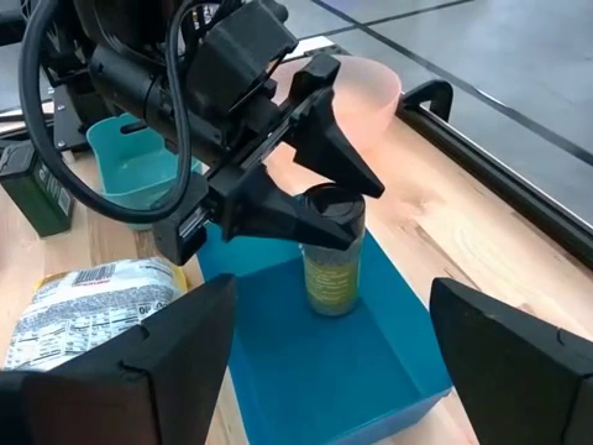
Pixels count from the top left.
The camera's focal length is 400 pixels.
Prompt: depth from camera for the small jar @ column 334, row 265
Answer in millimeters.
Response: 281 millimeters

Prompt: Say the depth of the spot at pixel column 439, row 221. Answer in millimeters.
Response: 395 millimeters

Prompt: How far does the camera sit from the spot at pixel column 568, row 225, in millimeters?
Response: 356 millimeters

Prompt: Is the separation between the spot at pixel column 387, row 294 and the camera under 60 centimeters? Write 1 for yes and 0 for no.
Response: 1

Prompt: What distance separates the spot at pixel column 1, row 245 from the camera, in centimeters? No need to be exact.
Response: 42 centimeters

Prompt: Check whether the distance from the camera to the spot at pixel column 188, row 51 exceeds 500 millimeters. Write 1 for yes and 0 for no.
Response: 0

